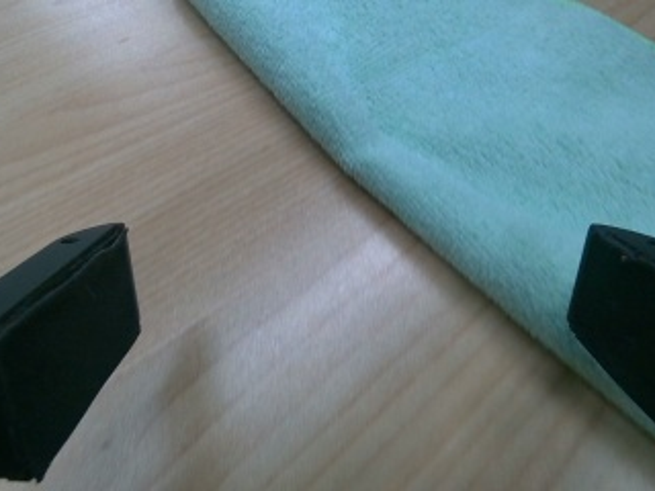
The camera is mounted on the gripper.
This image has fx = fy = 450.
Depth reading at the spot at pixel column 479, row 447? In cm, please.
About 10.7 centimeters.

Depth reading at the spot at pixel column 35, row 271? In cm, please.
About 6.5 centimeters.

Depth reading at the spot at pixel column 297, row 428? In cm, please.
About 10.8 centimeters.

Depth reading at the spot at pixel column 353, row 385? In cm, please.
About 11.3 centimeters.

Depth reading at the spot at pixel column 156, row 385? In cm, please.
About 11.2 centimeters.

